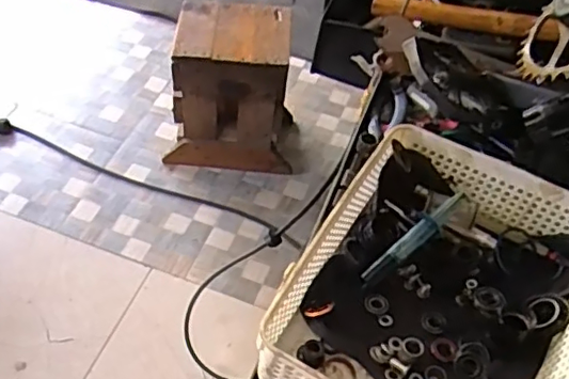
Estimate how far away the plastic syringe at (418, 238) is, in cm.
63.6
